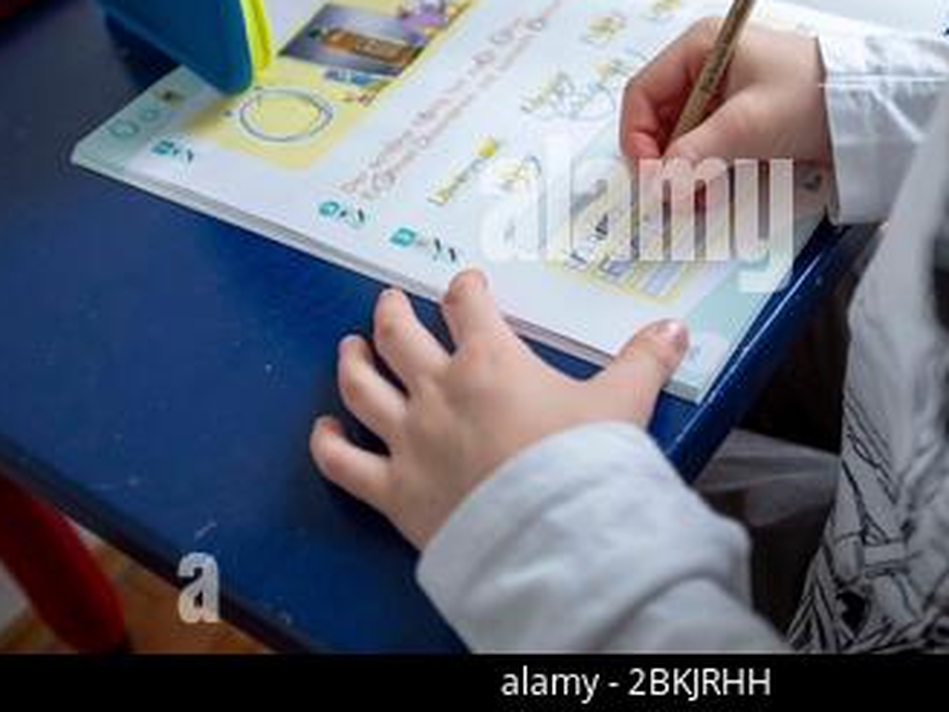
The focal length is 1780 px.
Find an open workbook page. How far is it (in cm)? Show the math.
Pixel: (470, 134)
Endpoints: (169, 76), (811, 227)
Size in the image = √((811 - 169)² + (227 - 76)²) = 660 px
Real size ≈ 28.0 cm
Distance from the camera = focal length × real size / size in the image = 1780 × 28.0 / 660 = 75.5 cm
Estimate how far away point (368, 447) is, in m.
0.641
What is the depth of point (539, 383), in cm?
62.5
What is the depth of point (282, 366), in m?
0.671
